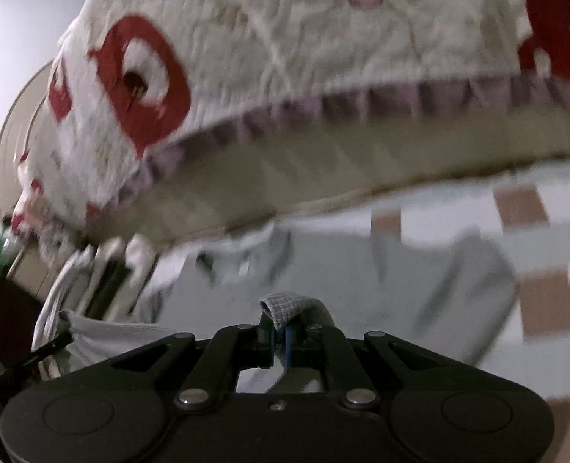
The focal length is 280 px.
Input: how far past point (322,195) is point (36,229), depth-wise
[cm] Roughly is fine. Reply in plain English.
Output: I'd say 36cm.
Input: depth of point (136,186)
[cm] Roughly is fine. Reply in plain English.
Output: The depth is 56cm.
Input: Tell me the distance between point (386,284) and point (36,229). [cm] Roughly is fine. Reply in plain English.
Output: Just about 125cm.
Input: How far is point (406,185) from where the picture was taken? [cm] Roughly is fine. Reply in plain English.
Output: Roughly 39cm from the viewpoint.
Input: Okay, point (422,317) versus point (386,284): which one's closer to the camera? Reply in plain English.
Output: Point (422,317) is nearer.
